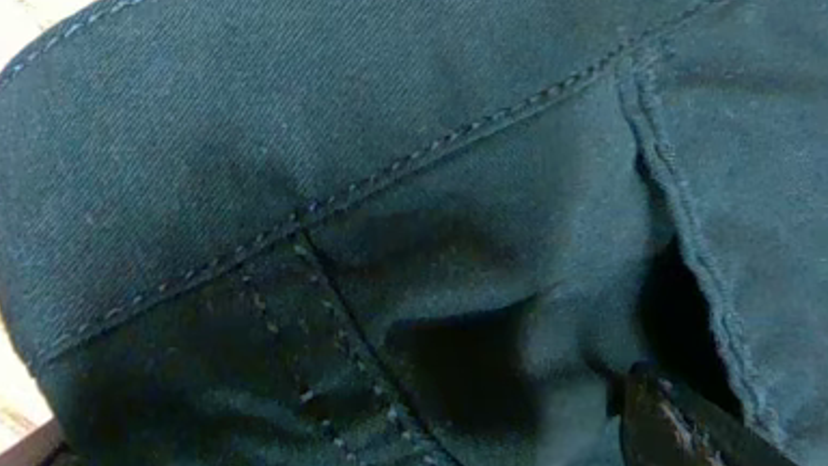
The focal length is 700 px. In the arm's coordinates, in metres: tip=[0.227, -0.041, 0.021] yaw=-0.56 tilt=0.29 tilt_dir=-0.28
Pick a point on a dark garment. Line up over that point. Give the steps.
Dark garment: pixel (645, 50)
Where the gripper would land: (393, 398)
Error right in the image ≈ 0.040 m
Error up in the image ≈ 0.044 m
Image right, in the arm's axes = (cos(yaw), sin(yaw)) = (cos(-0.56), sin(-0.56)) = (0.847, -0.531)
Image up, in the arm's axes = (-sin(yaw), cos(yaw)) = (0.531, 0.847)
Move = error right × image right + error up × image up = 0.040 × (0.847, -0.531) + 0.044 × (0.531, 0.847) = (0.057, 0.016) m
Target = tip + move = (0.227, -0.041) + (0.057, 0.016) = (0.284, -0.025) m
Length of the move = √(0.057² + 0.016²) = 0.059 m
Lined up already (within 0.02 m)? 0.059 ≥ 0.02, so no
